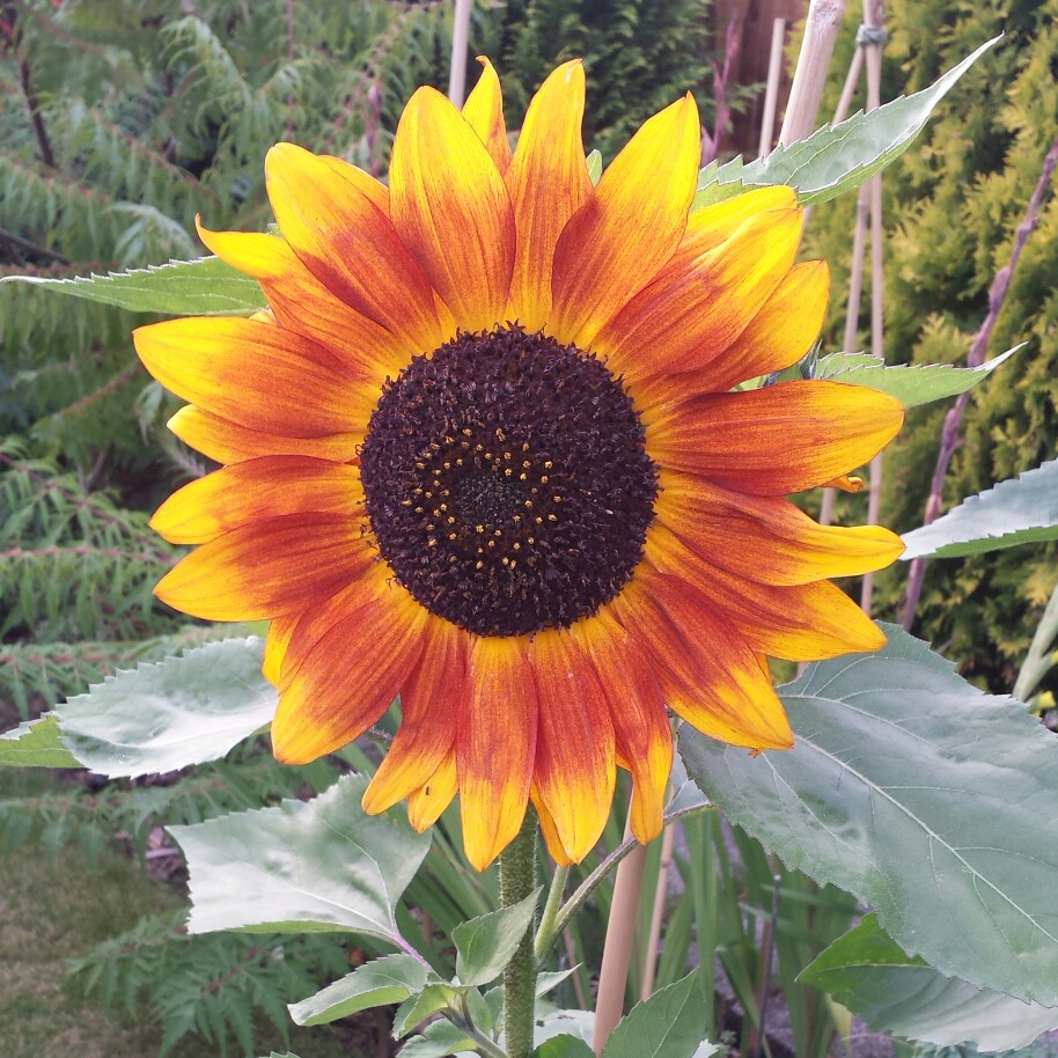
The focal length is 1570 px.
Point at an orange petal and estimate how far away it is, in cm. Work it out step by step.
Pixel: (546, 186)
Opposite edges: (526, 328), (565, 64)
Size in the image = √((565 - 526)² + (328 - 64)²) = 267 px
Physical size ≈ 5.1 cm
Depth = focal length × physical size / size in the image = 1570 × 5.1 / 267 = 30.0 cm
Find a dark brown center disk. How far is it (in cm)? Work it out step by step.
Pixel: (508, 483)
Opposite edges: (453, 342), (566, 626)
Size in the image = √((566 - 453)² + (626 - 342)²) = 306 px
Physical size ≈ 6.3 cm
Depth = focal length × physical size / size in the image = 1570 × 6.3 / 306 = 32.3 cm
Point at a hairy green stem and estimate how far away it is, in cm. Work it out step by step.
Pixel: (523, 956)
Opposite edges: (519, 1056), (530, 808)
Size in the image = √((530 - 519)² + (1056 - 808)²) = 248 px
Physical size ≈ 5.7 cm
Depth = focal length × physical size / size in the image = 1570 × 5.7 / 248 = 36.1 cm
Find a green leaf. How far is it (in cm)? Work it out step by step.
Pixel: (837, 148)
Opposite edges: (693, 208), (999, 39)
Size in the image = √((999 - 693)² + (208 - 39)²) = 350 px
Physical size ≈ 6.9 cm
Depth = focal length × physical size / size in the image = 1570 × 6.9 / 350 = 31.0 cm
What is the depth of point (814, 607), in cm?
30.0
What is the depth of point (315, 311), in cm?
30.7
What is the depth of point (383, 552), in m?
0.33
